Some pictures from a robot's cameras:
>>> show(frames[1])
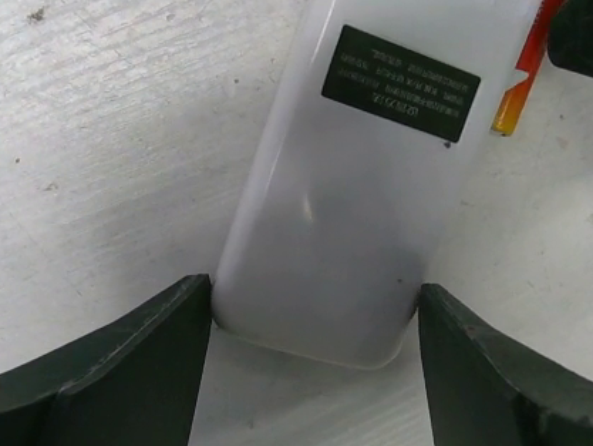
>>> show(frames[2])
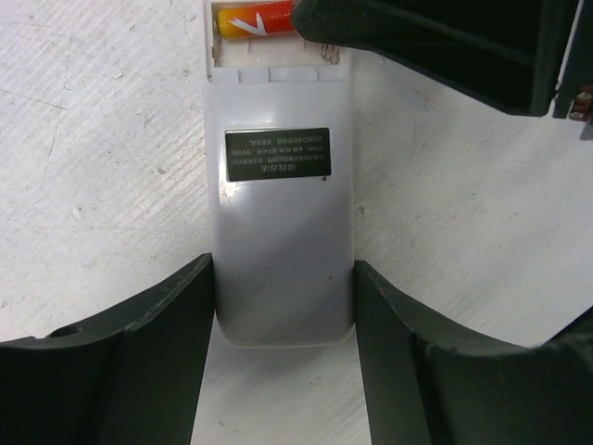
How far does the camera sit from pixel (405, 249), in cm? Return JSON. {"value_cm": 15.8}
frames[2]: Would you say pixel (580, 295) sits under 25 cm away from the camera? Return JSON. {"value": true}
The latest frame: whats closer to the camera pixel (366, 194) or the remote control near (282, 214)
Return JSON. {"value": "remote control near (282, 214)"}
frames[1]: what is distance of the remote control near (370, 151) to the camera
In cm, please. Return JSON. {"value_cm": 13.4}
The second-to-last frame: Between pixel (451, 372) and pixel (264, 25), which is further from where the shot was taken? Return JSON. {"value": "pixel (264, 25)"}
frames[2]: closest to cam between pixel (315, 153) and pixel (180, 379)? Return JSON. {"value": "pixel (180, 379)"}
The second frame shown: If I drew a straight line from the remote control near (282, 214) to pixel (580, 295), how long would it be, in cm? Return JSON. {"value_cm": 14.6}
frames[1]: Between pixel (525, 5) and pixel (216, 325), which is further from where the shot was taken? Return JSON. {"value": "pixel (216, 325)"}
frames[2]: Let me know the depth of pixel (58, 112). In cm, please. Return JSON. {"value_cm": 14.1}
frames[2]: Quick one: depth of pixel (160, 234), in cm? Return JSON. {"value_cm": 15.1}
